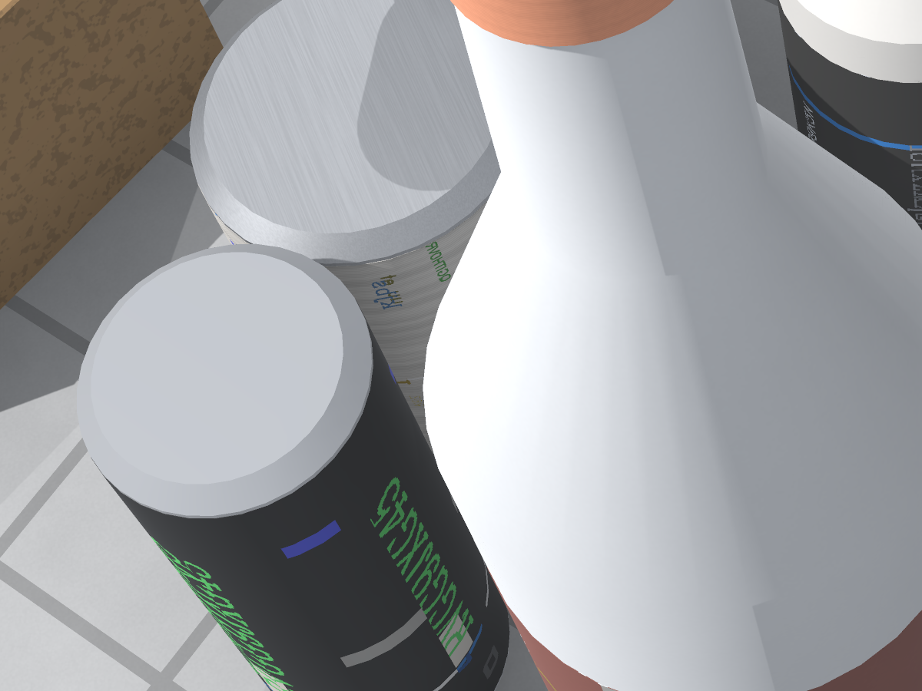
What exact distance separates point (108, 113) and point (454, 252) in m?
0.167

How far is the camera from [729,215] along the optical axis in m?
0.287

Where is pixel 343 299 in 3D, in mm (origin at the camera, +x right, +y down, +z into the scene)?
(-20, -8, 423)

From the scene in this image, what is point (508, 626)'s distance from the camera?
52.5cm

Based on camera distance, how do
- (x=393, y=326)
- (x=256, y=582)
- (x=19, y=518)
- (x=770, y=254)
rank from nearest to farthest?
(x=770, y=254), (x=256, y=582), (x=393, y=326), (x=19, y=518)

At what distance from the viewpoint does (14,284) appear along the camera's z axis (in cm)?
59.7

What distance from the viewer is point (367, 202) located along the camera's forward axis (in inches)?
17.46

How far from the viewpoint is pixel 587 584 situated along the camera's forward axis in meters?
0.326

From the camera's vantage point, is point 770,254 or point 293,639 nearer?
point 770,254

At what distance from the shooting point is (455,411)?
331mm

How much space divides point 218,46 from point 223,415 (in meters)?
0.211

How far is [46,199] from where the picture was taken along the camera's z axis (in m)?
0.588

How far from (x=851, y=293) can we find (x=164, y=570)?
279 mm

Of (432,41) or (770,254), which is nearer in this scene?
(770,254)

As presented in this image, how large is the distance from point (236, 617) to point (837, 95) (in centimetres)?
16.1

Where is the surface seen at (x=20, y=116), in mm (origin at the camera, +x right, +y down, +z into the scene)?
(-102, -53, 564)

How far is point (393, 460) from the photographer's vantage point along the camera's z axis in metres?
0.433
